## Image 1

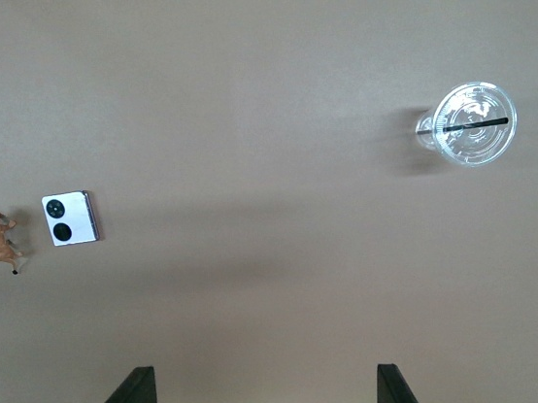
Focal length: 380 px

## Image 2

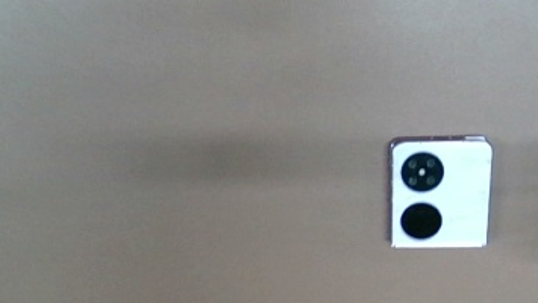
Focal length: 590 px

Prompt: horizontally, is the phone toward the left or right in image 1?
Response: left

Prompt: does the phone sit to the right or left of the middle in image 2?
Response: right

